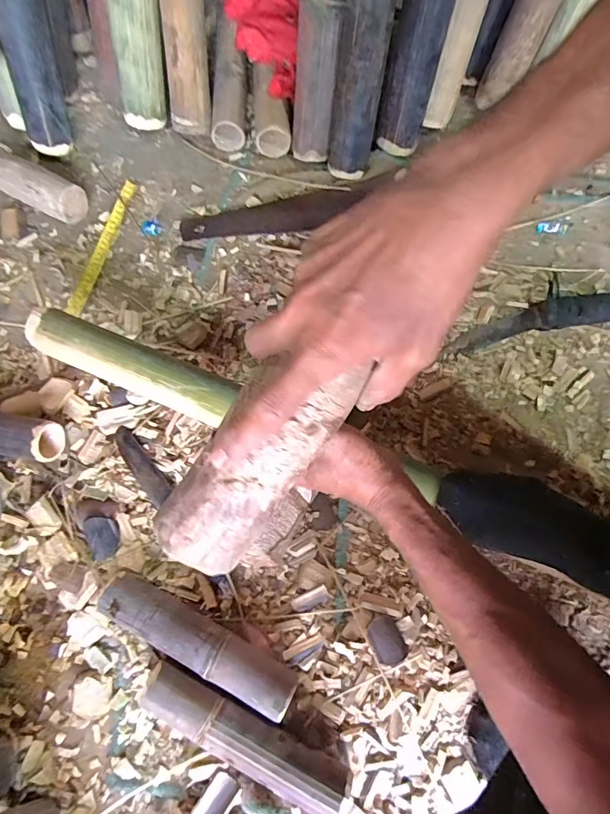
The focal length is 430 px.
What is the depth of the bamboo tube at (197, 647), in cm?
54.0
